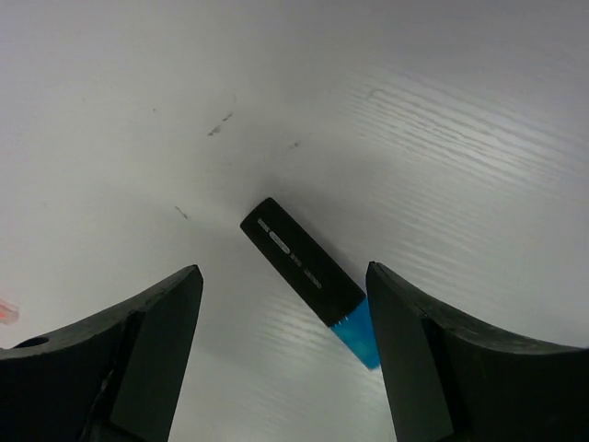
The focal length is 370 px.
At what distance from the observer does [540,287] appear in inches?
7.07

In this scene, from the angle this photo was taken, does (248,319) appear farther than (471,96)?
Yes

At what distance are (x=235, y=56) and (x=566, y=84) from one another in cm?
15.6

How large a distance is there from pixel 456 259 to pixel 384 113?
0.082 metres

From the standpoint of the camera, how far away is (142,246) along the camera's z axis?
0.714 feet

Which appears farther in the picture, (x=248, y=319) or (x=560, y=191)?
(x=248, y=319)

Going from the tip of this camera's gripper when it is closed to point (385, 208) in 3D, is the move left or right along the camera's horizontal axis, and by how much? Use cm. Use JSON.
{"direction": "right", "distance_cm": 5.1}

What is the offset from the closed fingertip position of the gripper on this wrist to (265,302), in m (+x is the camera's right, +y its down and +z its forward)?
(-0.013, 0.026, 0.060)

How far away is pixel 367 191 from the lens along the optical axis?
0.611 feet

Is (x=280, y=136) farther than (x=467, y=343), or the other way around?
(x=280, y=136)

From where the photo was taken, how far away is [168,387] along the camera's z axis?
110 millimetres

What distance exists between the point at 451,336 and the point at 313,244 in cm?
11.7

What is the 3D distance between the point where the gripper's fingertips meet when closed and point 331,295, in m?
0.045

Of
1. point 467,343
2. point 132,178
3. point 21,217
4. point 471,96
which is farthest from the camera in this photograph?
point 21,217

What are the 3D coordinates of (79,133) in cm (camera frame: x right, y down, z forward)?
(-12.7, -5.3, 21.1)

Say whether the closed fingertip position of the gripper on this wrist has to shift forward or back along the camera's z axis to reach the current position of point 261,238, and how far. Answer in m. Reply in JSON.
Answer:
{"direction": "forward", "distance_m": 0.039}

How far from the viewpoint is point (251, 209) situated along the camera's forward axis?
0.657 feet

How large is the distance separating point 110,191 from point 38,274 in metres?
0.083

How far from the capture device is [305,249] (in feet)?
0.610

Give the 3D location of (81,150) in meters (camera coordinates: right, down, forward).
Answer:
(-0.127, -0.043, 0.213)

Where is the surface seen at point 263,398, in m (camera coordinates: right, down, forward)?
(-0.020, 0.107, 0.223)

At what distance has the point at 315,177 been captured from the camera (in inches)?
7.48

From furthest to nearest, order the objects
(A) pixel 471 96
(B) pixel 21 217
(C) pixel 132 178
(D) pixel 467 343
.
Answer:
(B) pixel 21 217 > (C) pixel 132 178 > (A) pixel 471 96 > (D) pixel 467 343

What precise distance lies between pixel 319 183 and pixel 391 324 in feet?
0.316

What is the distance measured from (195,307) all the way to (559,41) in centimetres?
19.1

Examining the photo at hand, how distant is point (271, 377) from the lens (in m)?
0.218

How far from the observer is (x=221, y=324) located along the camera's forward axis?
0.218 m
